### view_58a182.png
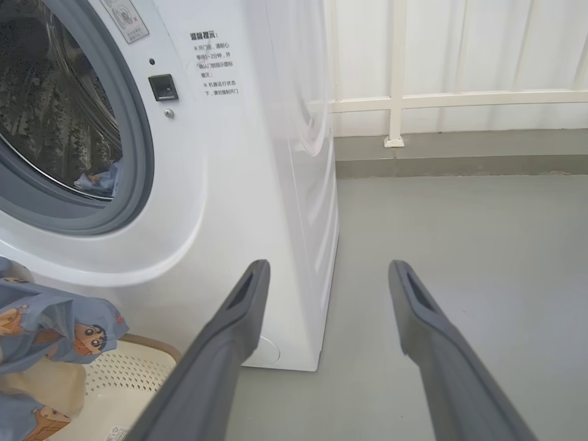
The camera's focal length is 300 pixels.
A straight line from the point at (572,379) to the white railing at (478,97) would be 78.6 cm long.
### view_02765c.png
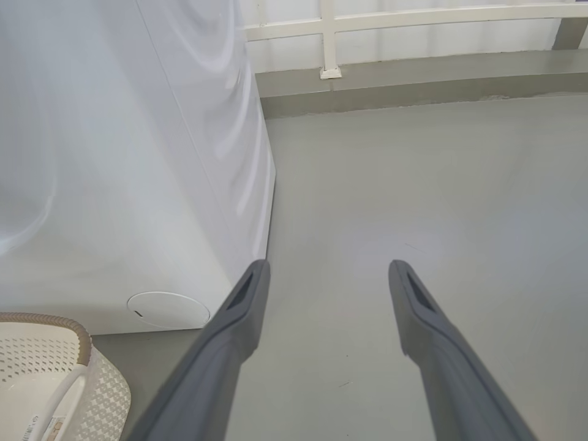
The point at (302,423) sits 36.3 cm from the camera.
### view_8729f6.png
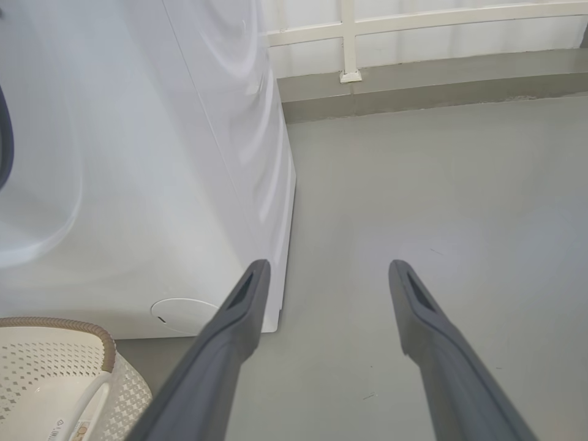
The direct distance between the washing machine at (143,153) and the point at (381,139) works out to 66.8 cm.
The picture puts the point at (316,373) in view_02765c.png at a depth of 40.0 cm.
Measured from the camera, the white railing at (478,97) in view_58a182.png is 86.4 cm away.
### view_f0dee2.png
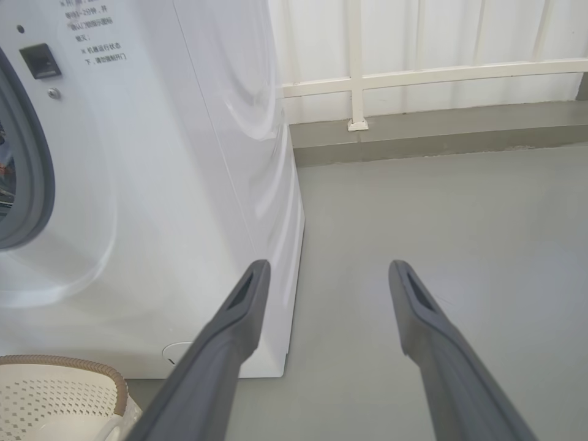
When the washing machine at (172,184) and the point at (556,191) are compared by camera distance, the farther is the point at (556,191).
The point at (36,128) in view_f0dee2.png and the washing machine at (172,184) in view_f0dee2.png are 12.2 cm apart.
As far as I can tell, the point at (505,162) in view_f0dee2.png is 80.4 cm from the camera.
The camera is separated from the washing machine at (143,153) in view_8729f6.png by 23.5 cm.
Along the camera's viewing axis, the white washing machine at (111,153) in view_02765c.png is 24.3 cm out.
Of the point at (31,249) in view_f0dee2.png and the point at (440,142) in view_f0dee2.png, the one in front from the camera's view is the point at (31,249) in view_f0dee2.png.
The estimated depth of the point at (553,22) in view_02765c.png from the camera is 88.5 cm.
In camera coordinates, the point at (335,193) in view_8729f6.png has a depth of 66.0 cm.
